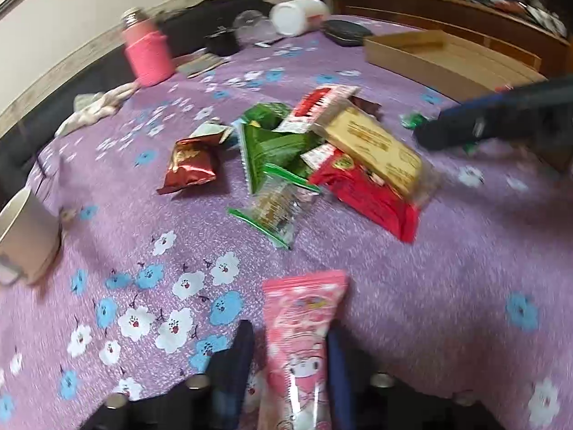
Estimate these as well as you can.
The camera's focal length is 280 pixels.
- the dark red packet at (353, 185) measured width: 2.1 cm
- camera-to-dark red packet at (353, 185) distance: 15.0 cm
